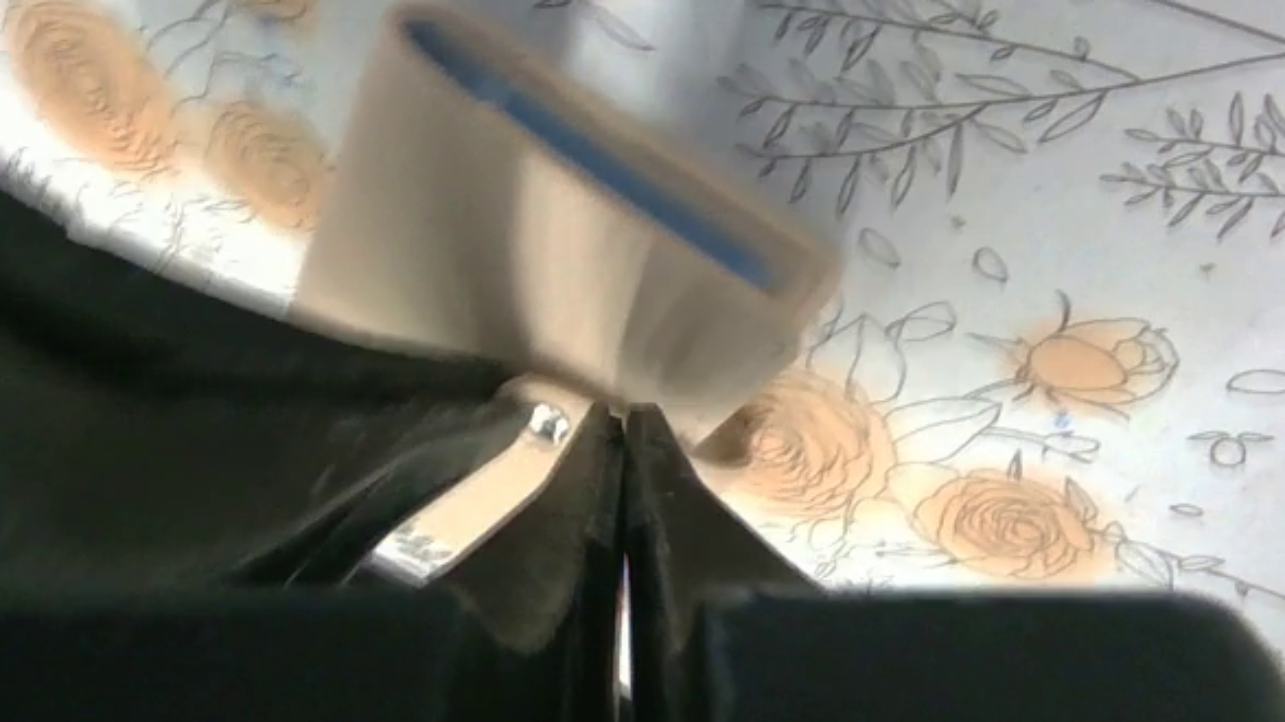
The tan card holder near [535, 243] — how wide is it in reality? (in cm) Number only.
4.5
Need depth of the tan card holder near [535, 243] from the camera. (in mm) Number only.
144
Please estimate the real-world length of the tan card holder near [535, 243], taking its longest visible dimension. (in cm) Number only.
8.3
